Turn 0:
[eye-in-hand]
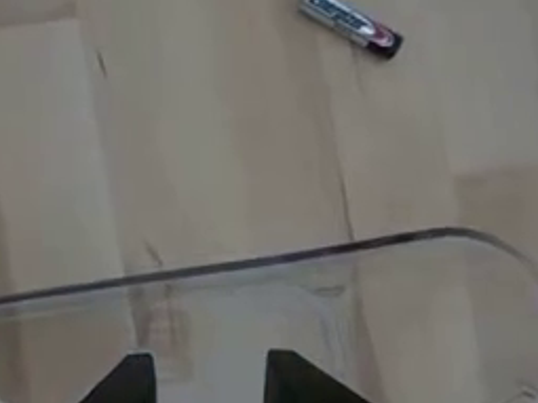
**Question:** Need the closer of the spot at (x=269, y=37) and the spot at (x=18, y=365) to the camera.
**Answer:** The spot at (x=18, y=365).

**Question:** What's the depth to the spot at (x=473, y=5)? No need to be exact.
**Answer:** 12in.

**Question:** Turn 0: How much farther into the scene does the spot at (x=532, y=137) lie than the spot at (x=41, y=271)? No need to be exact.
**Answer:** 3in.

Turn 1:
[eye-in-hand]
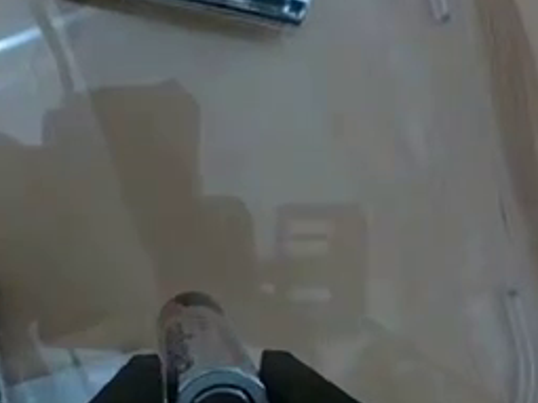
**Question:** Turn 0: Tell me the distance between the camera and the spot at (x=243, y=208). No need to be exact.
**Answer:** 11in.

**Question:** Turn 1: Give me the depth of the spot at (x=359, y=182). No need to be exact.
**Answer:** 6in.

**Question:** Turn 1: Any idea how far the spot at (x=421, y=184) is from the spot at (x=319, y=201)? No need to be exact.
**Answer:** 1in.

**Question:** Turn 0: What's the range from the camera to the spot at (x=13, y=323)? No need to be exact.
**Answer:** 9in.

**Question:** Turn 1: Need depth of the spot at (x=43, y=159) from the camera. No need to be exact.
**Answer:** 6in.

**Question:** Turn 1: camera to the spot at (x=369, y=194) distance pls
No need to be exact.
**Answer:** 6in.

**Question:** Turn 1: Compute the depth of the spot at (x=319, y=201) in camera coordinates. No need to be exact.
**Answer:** 6in.

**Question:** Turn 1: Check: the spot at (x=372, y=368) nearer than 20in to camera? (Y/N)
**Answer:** Y.

